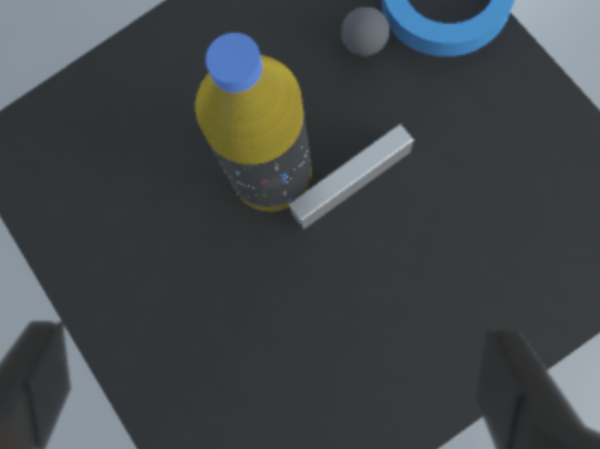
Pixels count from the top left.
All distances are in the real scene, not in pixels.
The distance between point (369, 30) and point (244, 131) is 20.2 centimeters.
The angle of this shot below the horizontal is 77 deg.
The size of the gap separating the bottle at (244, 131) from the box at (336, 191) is 0.5 centimeters.
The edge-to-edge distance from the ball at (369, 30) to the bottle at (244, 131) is 8.6 centimeters.
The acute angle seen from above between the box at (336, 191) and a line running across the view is 36 deg.
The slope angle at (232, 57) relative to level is 0 deg.
